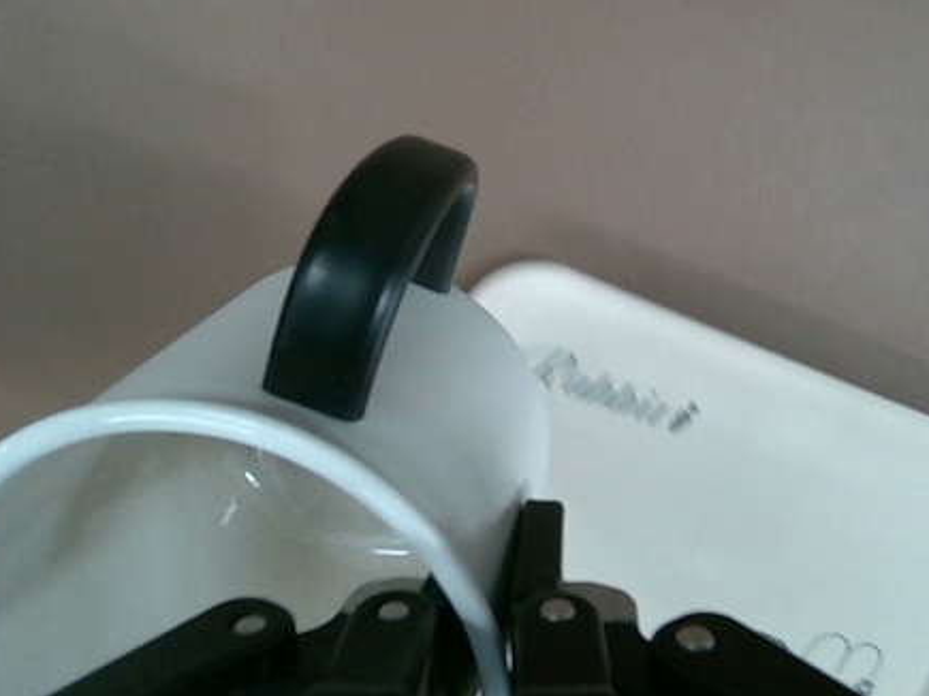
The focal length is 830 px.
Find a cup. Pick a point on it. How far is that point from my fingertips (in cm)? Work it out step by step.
Where the fingertips would meet: at (507, 578), depth ≈ 16.4 cm
Cup: at (336, 436), depth ≈ 11.3 cm
Forward = object depth - fingertip depth = 11.3 - 16.4 = -5.1 cm
Right of the fingertips ≈ -2.0 cm
Down from the fingertips ≈ -3.9 cm
Straight-line distance = sqrt(forward^2 + right^2 + down^2) = sqrt((-5.1)^2 + (-2.0)^2 + (-3.9)^2) = 6.7 cm
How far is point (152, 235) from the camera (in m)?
0.327
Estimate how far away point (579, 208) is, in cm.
34.8
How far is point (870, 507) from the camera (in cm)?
39.2
